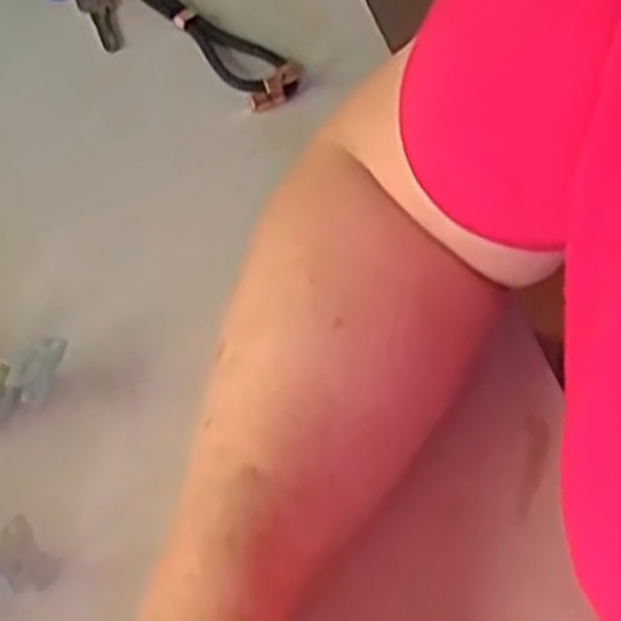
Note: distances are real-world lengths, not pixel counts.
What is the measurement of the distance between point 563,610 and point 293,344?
141 mm

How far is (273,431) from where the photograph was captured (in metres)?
0.374

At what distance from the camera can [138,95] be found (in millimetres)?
580

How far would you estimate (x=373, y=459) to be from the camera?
39.5 cm

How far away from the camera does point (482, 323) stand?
43.9cm

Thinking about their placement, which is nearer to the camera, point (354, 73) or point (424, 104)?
point (424, 104)

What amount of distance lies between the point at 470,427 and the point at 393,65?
0.493ft

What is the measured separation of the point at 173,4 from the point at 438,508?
34.4cm

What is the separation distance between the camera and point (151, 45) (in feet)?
1.979

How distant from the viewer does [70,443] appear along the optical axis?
43.6cm

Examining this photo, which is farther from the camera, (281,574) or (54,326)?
(54,326)

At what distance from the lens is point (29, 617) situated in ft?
1.287

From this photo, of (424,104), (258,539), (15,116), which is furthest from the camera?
(15,116)

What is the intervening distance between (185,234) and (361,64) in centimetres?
14.5

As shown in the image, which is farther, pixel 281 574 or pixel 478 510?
pixel 478 510

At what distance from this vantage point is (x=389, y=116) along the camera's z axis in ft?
1.420

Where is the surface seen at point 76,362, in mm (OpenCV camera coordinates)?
(-99, 22, 451)

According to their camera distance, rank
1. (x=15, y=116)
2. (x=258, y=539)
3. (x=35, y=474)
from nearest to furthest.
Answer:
(x=258, y=539)
(x=35, y=474)
(x=15, y=116)

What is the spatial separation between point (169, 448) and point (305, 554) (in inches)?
4.15

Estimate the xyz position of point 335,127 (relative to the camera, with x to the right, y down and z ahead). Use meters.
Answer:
(0.010, -0.075, 0.447)

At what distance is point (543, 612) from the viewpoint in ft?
1.317

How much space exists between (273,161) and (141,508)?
0.689 feet

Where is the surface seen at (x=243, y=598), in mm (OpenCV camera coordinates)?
(-21, 91, 337)
